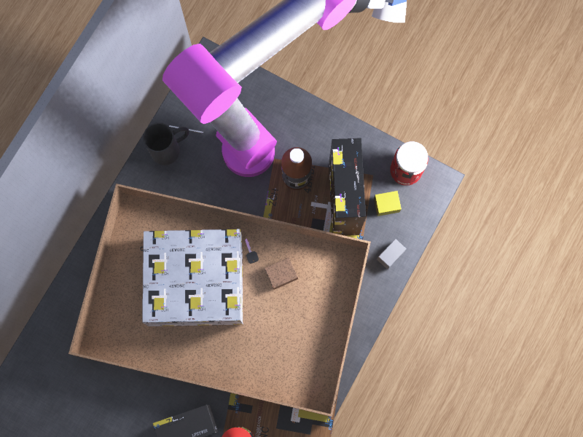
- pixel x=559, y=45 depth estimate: 3.11m
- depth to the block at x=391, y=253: 2.18m
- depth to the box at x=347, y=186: 2.04m
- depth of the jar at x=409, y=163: 2.14m
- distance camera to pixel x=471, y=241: 2.98m
